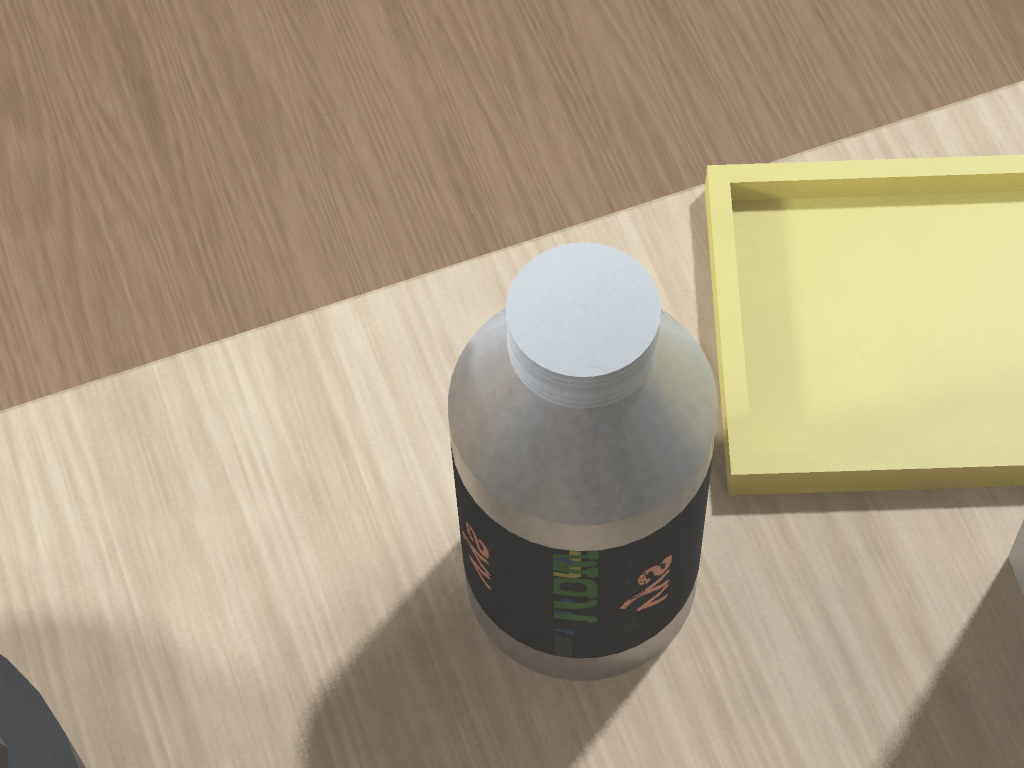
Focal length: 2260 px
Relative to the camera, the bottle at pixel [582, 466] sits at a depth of 451 millimeters.
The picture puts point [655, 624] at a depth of 519 millimeters.
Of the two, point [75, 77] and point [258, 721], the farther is point [75, 77].
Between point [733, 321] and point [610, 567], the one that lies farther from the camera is point [733, 321].
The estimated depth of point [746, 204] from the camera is 595 millimeters.
